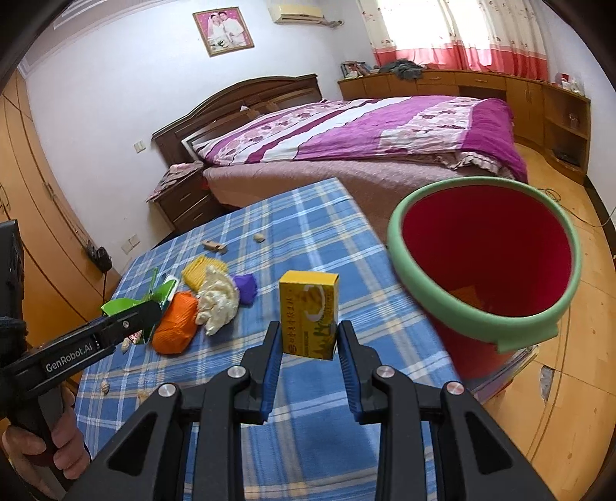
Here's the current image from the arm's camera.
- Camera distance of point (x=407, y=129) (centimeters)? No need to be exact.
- About 65 cm.
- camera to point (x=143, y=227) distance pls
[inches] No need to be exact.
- About 65 in.
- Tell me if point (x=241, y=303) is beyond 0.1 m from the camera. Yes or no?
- Yes.
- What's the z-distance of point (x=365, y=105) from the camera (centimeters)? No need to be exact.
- About 161 cm.
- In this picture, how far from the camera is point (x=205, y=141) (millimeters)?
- About 1715 mm.
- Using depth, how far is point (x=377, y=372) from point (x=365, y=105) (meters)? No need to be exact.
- About 2.13 m.
